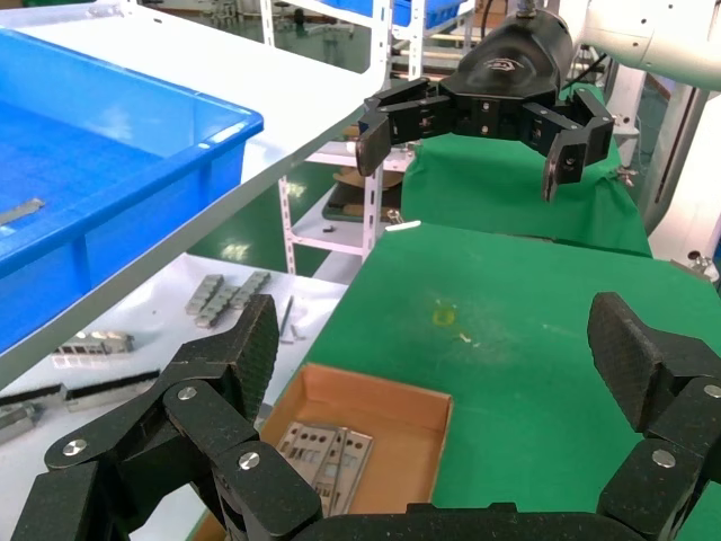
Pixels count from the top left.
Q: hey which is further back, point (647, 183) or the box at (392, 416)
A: Point (647, 183) is deeper.
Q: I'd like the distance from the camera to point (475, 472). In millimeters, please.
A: Its depth is about 519 mm.
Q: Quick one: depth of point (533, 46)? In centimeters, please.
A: Close to 33.4 cm.
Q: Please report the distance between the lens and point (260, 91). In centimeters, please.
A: It's 69.0 cm away.
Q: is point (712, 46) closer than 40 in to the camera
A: yes
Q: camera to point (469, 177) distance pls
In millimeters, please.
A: Somewhere near 1409 mm.
